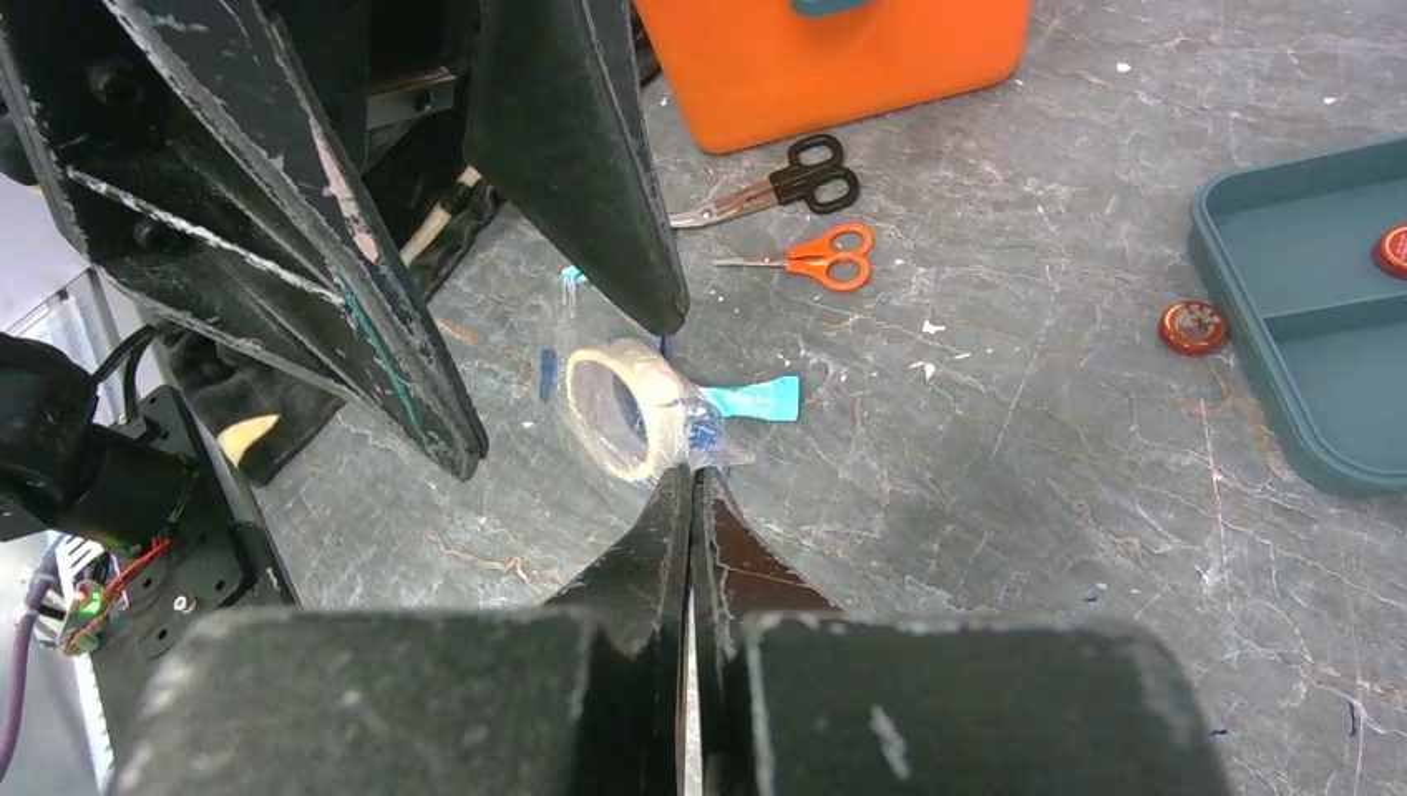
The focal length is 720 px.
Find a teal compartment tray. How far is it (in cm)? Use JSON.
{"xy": [1291, 219], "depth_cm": 33.7}
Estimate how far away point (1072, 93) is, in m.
0.41
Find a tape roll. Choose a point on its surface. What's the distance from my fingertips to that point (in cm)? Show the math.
Where the fingertips would meet: pixel (692, 481), depth ≈ 15.0 cm
Tape roll: pixel (632, 456), depth ≈ 17.3 cm
Ahead = object depth − fingertip depth = 17.3 − 15.0 = 2.3 cm
Right of the fingertips ≈ -1.5 cm
Down from the fingertips ≈ -0.3 cm
Straight-line distance = √(ahead² + right² + down²) = √(2.3² + (-1.5)² + (-0.3)²) = 2.8 cm
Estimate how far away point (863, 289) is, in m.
0.39
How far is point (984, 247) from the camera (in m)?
0.38
